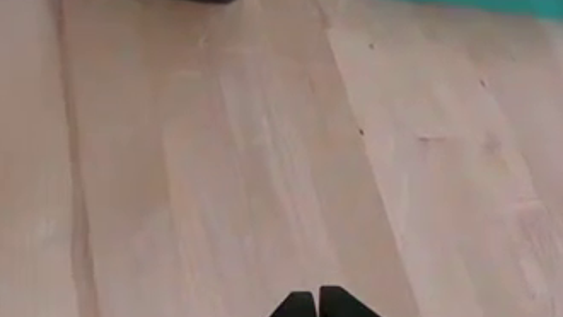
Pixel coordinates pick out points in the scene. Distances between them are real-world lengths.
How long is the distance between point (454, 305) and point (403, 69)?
0.617ft

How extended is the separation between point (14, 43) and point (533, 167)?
1.239ft

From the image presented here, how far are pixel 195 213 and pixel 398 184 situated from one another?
0.145 metres

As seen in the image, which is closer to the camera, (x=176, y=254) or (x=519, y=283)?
(x=176, y=254)

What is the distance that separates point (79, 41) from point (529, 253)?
1.098ft

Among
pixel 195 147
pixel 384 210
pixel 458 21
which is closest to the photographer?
pixel 195 147

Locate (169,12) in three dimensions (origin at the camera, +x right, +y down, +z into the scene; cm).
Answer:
(-7.6, -9.8, 38.6)

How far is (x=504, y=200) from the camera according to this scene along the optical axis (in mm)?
409

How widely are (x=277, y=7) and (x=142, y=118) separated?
149 mm

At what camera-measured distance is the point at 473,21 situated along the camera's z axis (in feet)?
1.658

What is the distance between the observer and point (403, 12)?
476 mm

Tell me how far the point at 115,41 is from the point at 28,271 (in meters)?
0.159

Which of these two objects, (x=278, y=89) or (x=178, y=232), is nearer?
(x=178, y=232)

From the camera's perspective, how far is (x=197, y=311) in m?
0.287

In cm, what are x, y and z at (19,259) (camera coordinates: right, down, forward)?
(-13.1, 5.1, 26.9)

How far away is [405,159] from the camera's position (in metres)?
0.395

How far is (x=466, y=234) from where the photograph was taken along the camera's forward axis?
38.0 cm

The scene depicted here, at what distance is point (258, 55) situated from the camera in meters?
0.395

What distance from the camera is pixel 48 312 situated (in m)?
0.261

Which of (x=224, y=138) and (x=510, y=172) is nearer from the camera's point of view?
(x=224, y=138)

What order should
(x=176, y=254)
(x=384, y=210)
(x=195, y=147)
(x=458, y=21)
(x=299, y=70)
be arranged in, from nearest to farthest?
(x=176, y=254) < (x=195, y=147) < (x=384, y=210) < (x=299, y=70) < (x=458, y=21)

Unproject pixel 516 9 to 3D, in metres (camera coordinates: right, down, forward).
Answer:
(0.214, -0.135, 0.528)

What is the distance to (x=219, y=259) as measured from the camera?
307 mm
